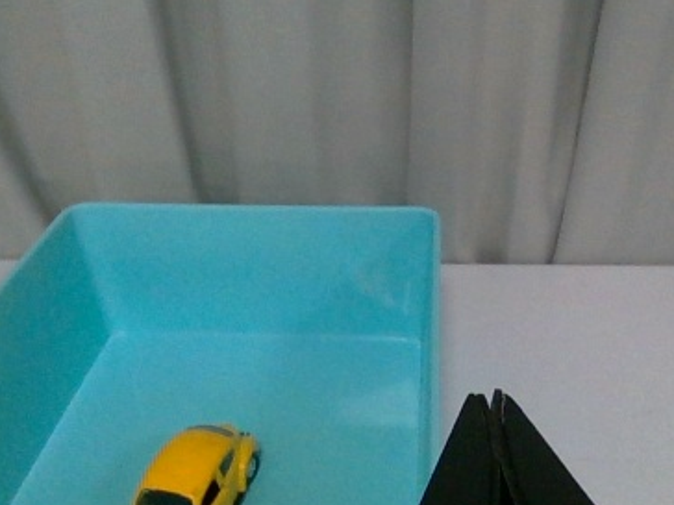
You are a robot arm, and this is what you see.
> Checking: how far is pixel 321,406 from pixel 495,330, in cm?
14
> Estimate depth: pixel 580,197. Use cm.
54
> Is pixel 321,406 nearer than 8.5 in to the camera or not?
no
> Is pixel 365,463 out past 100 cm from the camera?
no
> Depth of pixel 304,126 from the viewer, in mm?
529
